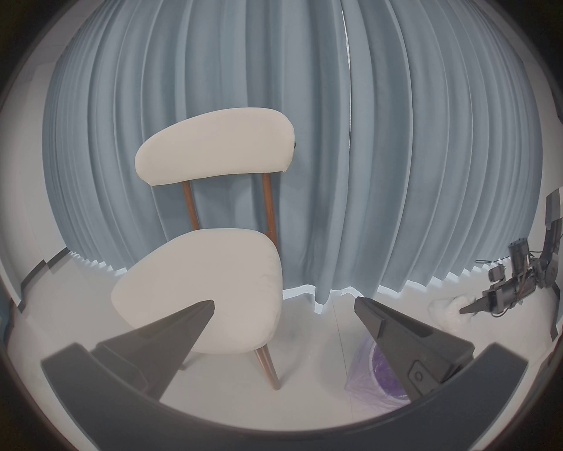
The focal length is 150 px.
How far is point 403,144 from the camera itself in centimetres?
37.9

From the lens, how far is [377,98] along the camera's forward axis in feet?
1.24

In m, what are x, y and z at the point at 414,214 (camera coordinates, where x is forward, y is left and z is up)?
(0.508, -0.557, 0.046)

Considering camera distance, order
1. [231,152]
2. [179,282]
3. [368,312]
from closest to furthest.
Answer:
[368,312], [179,282], [231,152]

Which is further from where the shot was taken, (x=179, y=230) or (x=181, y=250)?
(x=179, y=230)

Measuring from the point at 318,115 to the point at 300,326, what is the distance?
81.7 centimetres

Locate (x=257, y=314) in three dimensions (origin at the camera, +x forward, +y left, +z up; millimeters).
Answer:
(217, 38, -139)

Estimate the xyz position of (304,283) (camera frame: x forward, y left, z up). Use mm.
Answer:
(752, -117, -297)

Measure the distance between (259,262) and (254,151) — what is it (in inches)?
10.57

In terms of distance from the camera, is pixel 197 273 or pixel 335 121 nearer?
pixel 197 273

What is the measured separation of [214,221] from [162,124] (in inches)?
17.17

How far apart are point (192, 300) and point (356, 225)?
0.57m

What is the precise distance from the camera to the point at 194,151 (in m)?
0.35

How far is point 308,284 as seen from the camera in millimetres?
764

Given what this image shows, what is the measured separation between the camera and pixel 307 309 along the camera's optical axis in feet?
2.18

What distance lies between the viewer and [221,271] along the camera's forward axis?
30.1 centimetres

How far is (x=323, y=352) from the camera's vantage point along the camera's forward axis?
0.47 meters

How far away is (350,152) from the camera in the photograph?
434 mm

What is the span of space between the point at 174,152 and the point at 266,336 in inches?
18.98

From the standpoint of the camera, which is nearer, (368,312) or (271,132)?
(368,312)

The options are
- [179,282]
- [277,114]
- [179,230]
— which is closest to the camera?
[179,282]

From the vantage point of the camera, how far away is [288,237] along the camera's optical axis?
59.9 cm

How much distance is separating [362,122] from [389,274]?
0.70 meters
